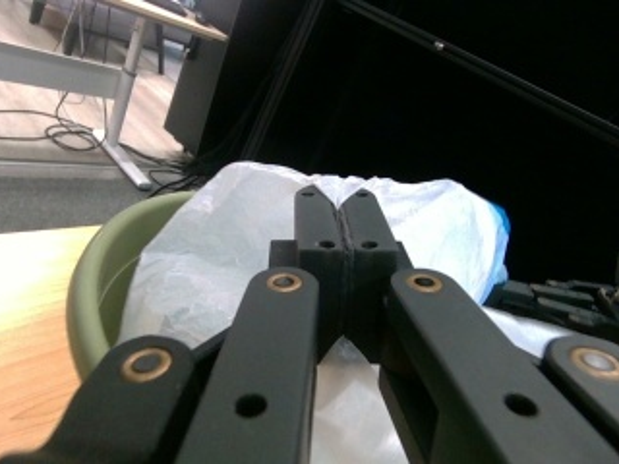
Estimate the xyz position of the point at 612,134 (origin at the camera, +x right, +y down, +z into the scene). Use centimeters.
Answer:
(69.1, -22.3, 95.7)

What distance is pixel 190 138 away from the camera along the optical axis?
77.84 inches

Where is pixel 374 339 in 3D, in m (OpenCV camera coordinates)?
(0.014, 0.023, 0.092)

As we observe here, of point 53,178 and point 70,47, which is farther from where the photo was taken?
point 70,47

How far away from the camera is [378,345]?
0.09 m

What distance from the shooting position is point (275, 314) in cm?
6.8

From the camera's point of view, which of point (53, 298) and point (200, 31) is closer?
point (53, 298)

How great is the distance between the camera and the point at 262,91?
5.462ft

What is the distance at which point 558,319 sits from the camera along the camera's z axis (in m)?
0.30

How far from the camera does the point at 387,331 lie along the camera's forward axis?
0.09m

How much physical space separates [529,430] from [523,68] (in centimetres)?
123.5

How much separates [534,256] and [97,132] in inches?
77.47

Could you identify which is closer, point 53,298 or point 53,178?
point 53,298

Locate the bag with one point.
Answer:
(215, 261)

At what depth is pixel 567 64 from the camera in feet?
3.33

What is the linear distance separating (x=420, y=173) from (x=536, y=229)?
36.8 cm

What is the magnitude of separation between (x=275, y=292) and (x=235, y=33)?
5.528 ft

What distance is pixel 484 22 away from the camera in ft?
3.66
